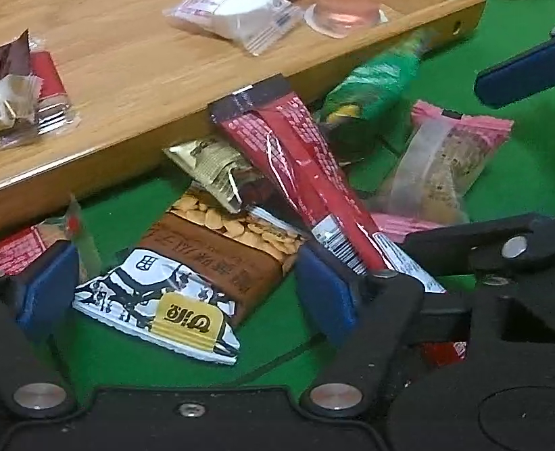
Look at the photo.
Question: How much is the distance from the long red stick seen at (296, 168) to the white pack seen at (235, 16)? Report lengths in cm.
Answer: Close to 10.8 cm.

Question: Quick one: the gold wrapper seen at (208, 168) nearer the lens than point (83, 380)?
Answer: No

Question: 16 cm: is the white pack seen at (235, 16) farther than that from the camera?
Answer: Yes

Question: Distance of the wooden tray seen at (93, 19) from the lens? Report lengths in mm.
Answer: It's 261 mm away.

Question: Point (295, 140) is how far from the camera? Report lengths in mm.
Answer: 173 mm, roughly.

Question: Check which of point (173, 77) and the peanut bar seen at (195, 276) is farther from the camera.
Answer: Point (173, 77) is deeper.

